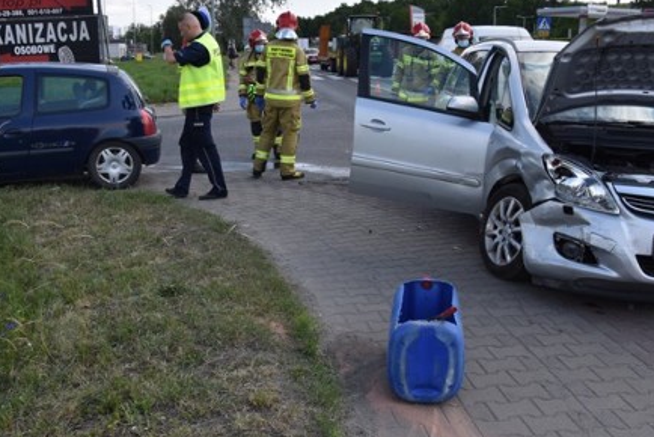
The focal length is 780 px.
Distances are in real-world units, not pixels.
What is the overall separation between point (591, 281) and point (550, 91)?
1438 millimetres

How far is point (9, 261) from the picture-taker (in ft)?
18.2

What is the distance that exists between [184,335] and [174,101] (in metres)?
19.6

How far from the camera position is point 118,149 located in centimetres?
876

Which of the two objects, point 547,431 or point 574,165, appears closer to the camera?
point 547,431

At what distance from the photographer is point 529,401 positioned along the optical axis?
12.8 feet

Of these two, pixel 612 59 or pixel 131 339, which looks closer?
pixel 131 339

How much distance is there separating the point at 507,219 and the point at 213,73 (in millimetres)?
3761

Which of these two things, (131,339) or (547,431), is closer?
(547,431)

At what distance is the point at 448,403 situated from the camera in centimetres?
387

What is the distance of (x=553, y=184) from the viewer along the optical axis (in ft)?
16.6

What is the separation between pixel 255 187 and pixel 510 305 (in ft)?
14.8

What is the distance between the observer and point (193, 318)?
14.8 ft

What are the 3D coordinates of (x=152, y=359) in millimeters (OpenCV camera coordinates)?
(-889, 719, 3998)

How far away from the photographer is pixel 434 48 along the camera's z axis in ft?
21.0

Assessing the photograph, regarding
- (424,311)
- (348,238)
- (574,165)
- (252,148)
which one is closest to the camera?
(424,311)

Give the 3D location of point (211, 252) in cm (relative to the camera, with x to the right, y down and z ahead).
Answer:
(-88, 26, 594)

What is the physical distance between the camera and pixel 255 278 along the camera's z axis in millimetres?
5367

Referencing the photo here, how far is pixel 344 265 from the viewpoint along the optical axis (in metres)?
6.07

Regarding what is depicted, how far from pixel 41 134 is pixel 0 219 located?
208cm

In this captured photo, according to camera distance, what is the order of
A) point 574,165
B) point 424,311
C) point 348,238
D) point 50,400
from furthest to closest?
point 348,238 → point 574,165 → point 424,311 → point 50,400

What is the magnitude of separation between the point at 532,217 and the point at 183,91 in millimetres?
4186

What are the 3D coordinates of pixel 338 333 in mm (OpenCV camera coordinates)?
(68, 689, 4673)
